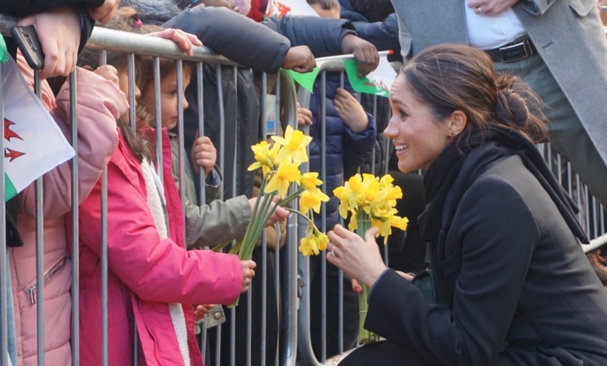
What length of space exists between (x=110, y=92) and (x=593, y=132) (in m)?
2.22

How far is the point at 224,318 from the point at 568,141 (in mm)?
1705

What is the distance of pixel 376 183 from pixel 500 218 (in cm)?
51

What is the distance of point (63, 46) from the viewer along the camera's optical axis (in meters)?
2.12

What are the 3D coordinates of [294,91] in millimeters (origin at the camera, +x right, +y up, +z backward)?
(-38, 384, -3711)

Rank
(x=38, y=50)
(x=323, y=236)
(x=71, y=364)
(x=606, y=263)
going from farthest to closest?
(x=606, y=263) → (x=323, y=236) → (x=71, y=364) → (x=38, y=50)

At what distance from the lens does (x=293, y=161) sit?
9.47 ft

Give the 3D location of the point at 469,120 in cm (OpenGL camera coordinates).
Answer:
(53, 20, -283)

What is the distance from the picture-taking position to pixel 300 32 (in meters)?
4.12

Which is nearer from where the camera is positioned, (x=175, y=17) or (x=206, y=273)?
(x=206, y=273)

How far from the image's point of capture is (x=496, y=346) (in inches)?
99.4

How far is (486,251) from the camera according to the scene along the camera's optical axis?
2.51 metres

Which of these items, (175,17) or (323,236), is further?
(175,17)

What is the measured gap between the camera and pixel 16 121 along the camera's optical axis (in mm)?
2098

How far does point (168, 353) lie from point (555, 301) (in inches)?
44.7

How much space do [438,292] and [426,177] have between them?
365 millimetres

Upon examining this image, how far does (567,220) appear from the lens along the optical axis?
2725mm

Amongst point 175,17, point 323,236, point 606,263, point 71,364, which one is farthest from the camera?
point 606,263

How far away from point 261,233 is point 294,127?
524 mm

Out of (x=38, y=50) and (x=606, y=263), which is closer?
(x=38, y=50)

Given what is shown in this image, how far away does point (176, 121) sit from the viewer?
3.13 m

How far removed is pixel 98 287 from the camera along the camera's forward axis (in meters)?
2.59

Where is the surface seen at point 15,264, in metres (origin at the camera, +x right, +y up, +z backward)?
(-0.75, -0.21, -2.30)
